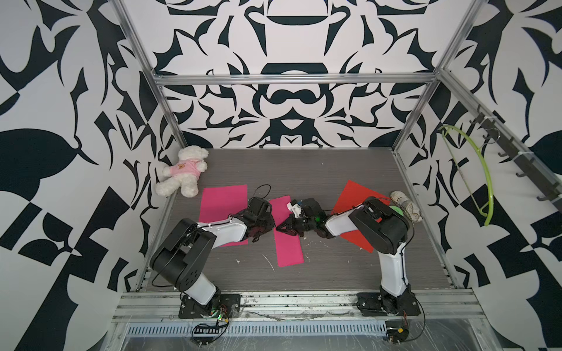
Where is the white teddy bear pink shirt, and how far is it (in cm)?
(184, 175), 101.5 cm
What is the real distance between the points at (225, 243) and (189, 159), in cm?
60.6
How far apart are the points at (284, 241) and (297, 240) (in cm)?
5.5
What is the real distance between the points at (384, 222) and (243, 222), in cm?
39.1
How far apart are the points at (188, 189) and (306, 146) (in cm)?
66.5
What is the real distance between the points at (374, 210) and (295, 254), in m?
0.396
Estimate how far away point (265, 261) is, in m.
0.855
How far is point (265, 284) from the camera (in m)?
0.812
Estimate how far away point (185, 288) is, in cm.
45.6
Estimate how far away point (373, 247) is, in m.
0.574
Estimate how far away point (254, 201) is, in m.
0.766
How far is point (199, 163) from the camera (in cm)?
104.0
